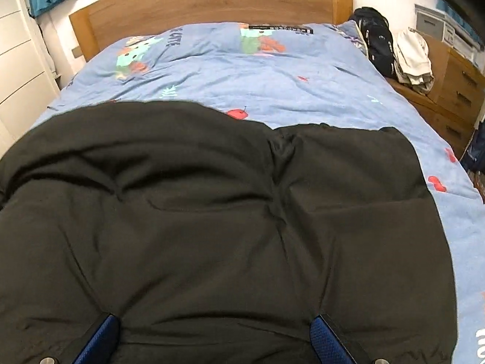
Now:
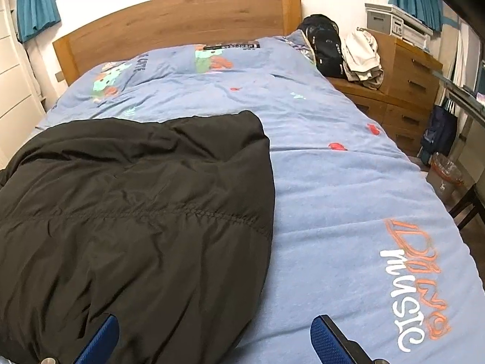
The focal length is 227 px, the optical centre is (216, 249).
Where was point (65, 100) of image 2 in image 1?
[82, 77]
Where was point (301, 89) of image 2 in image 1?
[372, 90]
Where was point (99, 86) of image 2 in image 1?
[123, 61]
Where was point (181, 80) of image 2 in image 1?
[229, 59]
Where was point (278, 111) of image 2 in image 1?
[365, 118]
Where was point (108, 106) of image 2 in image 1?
[136, 83]
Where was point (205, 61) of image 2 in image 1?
[252, 41]
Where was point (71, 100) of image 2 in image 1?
[90, 77]
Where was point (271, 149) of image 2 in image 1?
hidden
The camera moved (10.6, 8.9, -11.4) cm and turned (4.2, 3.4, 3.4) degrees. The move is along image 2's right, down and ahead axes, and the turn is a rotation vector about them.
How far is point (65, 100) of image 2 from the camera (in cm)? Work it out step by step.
Match in image 1: (82, 77)
Lens distortion: too large to triangulate
Estimated depth ~ 81.0 cm
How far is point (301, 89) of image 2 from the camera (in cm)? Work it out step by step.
Match in image 1: (372, 90)
Lens distortion: too large to triangulate
Estimated depth ~ 56.8 cm
